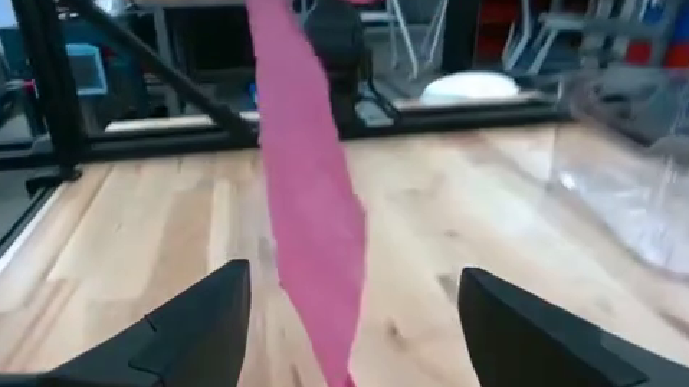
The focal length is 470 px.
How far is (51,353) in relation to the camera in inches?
11.41

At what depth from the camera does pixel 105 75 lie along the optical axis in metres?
2.05

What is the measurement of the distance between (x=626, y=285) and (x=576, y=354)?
0.34 meters

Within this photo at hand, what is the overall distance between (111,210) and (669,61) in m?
3.39

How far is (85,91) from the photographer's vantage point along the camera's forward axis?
2012 mm

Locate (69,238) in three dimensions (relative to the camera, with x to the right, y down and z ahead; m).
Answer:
(-0.259, 0.042, 0.421)

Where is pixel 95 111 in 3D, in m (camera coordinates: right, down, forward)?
(-1.163, -0.383, 2.103)

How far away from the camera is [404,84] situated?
156.54 inches

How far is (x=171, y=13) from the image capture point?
214.4cm

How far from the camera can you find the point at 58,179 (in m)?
0.53

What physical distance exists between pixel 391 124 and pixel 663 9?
121.89 inches

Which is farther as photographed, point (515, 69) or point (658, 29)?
point (515, 69)

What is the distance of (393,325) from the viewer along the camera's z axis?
0.32 m

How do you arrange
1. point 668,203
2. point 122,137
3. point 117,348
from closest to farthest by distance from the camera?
point 117,348, point 668,203, point 122,137

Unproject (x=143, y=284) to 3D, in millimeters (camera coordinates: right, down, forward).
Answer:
(-160, 72, 357)

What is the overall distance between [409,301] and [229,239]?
17.4cm

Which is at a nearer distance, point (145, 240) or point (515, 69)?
point (145, 240)

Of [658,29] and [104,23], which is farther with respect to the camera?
[658,29]

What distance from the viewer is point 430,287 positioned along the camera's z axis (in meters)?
0.36

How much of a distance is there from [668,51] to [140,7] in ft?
9.81

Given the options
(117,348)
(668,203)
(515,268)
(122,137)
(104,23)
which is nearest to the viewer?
(117,348)

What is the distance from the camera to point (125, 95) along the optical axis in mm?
2146

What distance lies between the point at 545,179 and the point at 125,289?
44.3 centimetres
